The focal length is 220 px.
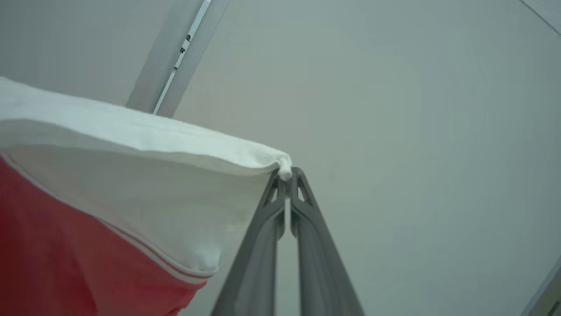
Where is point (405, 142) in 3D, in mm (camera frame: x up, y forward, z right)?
(28, 428, 250)

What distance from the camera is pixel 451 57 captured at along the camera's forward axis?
0.411 m

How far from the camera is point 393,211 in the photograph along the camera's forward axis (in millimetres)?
434

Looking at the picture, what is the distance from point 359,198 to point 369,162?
0.077m

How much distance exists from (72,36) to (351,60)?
52.9 centimetres

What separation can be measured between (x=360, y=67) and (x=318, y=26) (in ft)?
0.390

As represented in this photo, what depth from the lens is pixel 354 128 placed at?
0.453 metres

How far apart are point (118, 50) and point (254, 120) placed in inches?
11.10

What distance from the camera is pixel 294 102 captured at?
44.7 centimetres

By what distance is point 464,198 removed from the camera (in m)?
0.410

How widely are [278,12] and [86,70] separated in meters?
0.379

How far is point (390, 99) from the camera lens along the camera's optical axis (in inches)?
17.16

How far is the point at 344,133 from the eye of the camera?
45.5cm

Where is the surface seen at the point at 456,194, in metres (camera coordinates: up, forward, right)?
(-0.073, 0.411, 0.343)

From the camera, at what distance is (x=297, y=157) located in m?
0.453

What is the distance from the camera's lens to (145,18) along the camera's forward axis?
0.396m

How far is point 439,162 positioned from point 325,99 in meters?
0.251

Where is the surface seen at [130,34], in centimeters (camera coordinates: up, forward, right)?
(22.8, 39.4, -27.7)
